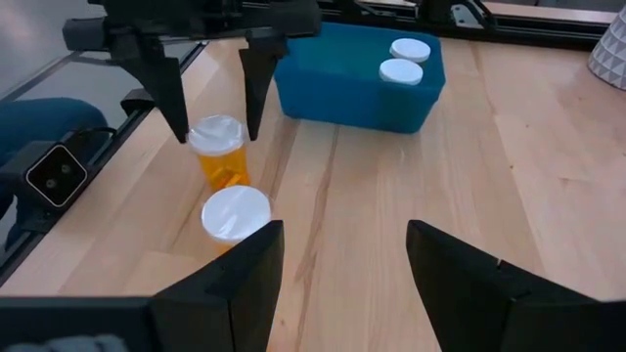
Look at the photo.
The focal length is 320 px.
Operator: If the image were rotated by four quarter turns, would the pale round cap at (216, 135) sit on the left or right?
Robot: left
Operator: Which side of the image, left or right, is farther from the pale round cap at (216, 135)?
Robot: right
